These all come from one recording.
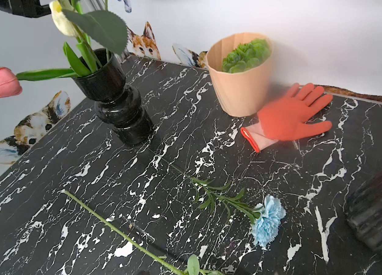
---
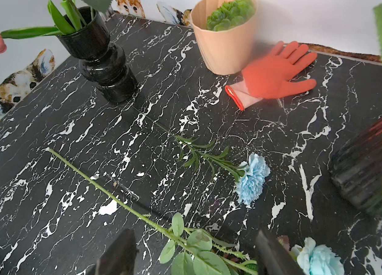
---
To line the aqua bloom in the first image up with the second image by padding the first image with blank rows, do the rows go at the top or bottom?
bottom
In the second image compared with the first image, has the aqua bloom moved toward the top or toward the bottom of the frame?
toward the top
